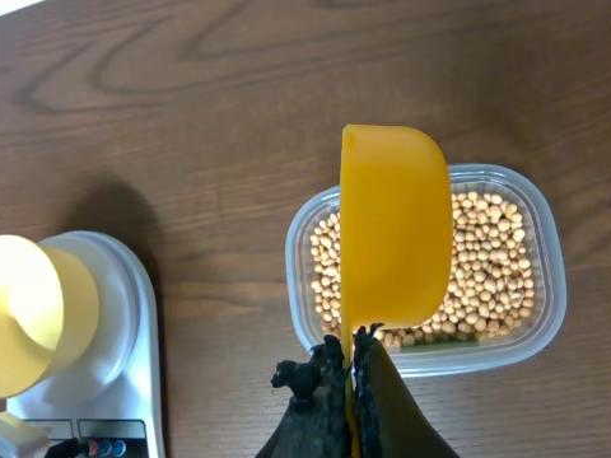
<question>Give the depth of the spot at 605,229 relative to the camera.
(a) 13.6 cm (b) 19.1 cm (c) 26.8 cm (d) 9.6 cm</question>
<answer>c</answer>
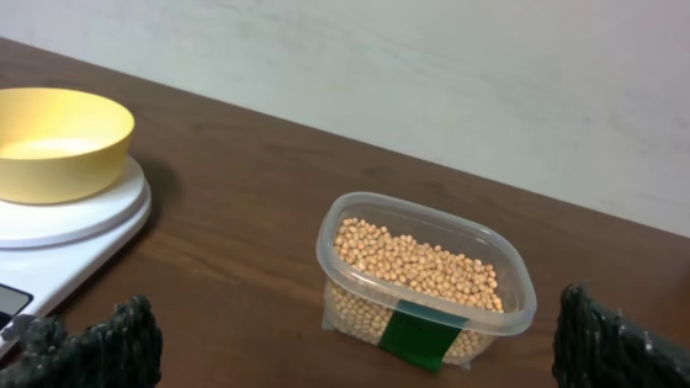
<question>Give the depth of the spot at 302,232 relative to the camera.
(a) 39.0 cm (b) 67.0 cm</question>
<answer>a</answer>
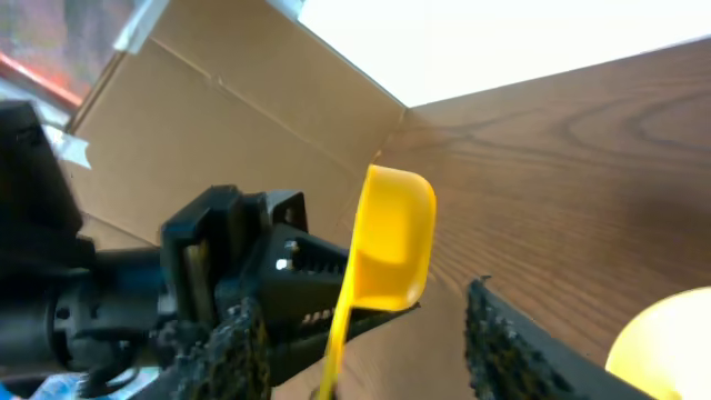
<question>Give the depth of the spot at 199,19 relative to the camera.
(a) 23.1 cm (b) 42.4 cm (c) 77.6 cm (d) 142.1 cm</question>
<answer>c</answer>
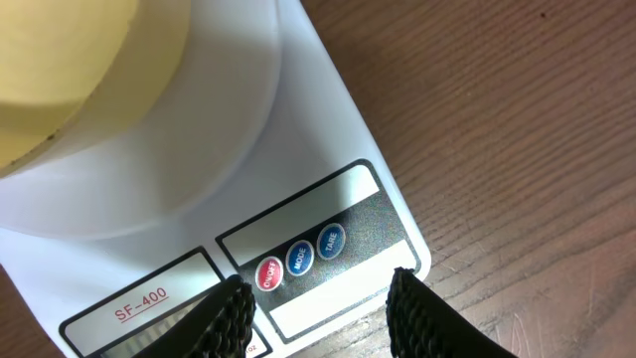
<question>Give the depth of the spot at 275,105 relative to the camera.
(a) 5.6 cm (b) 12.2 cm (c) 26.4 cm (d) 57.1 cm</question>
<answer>b</answer>
